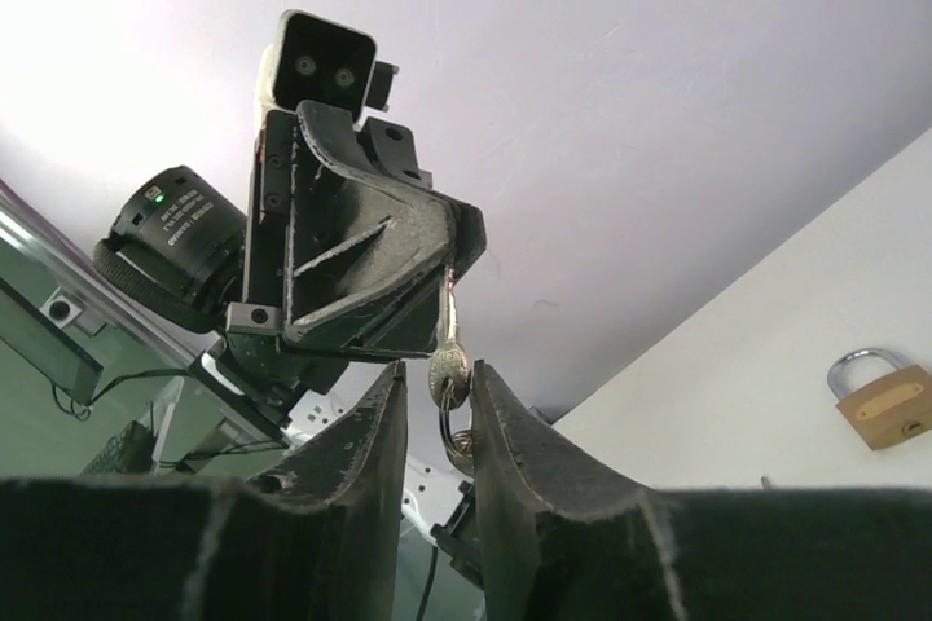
Query: the brass padlock how wide
(Unit: cm) Reply in plain English.
Result: Around 6.7 cm across.
Query: The key at pixel [451, 368] and the brass padlock: which one is nearer to the camera? Reply in plain English.
Result: Closer: the key
